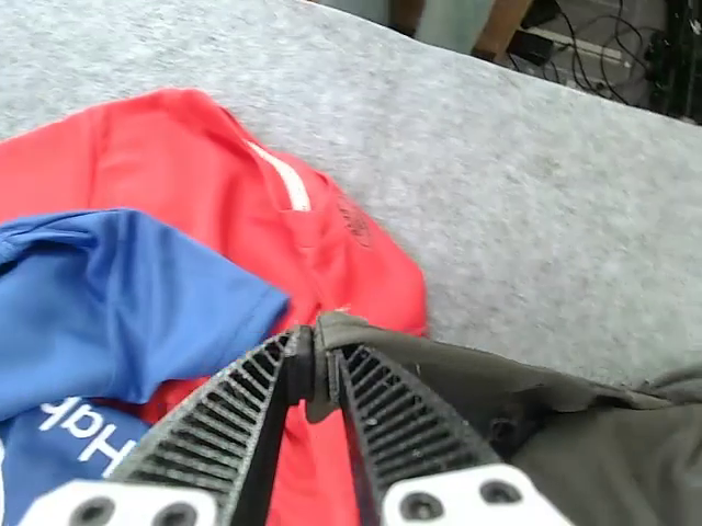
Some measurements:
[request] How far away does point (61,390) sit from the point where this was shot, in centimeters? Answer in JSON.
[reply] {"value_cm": 21.8}
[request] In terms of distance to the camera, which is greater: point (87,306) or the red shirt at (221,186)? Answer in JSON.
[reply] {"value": "red shirt at (221,186)"}
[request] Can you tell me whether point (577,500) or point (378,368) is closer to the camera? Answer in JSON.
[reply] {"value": "point (378,368)"}
